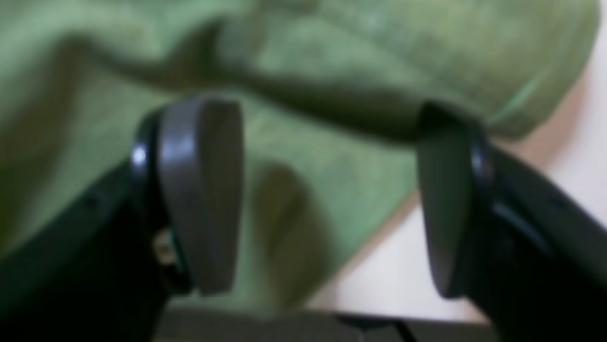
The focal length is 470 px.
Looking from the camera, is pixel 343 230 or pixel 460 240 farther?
pixel 343 230

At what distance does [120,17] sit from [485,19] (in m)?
0.100

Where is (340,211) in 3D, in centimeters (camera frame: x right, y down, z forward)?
(1.2, 1.2, 14.2)

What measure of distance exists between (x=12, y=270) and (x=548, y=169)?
14.9cm

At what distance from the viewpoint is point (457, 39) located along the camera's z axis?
5.08 inches

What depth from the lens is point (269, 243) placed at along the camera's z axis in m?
0.142

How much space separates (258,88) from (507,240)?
0.075m

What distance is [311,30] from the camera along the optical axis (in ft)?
0.407

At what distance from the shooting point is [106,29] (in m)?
0.117

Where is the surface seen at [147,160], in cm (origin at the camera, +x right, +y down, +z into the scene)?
(-2.8, -0.2, 8.5)

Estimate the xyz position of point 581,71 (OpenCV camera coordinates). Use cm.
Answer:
(8.6, -3.1, 13.8)

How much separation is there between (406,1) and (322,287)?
8.9 cm

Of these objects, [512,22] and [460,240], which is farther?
[512,22]

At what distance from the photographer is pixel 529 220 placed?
0.072 metres

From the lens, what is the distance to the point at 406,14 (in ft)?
0.419

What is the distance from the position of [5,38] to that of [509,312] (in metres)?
0.127

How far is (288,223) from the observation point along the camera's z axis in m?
0.142

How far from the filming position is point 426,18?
0.129 m

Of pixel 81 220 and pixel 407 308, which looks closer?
pixel 81 220

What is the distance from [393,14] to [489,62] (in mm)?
31

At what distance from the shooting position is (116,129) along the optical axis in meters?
0.125
